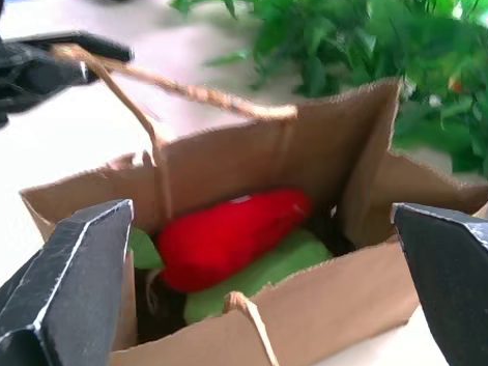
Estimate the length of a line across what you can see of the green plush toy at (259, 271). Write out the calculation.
Physical span ≈ 10.2 cm
Opposite edges: (184, 309), (319, 241)
Span in pixels = √((319 - 184)² + (309 - 241)²) = 151 px
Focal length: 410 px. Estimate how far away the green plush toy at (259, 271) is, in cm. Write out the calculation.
Distance from the camera = focal length × physical span / span in pixels = 410 × 10.2 / 151 = 27.7 cm
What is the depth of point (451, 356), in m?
0.078
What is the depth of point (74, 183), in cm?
18.6
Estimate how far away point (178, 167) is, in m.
0.229
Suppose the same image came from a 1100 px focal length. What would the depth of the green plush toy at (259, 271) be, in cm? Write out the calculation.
Distance from the camera = focal length × physical span / span in pixels = 1100 × 10.2 / 151 = 74.3 cm
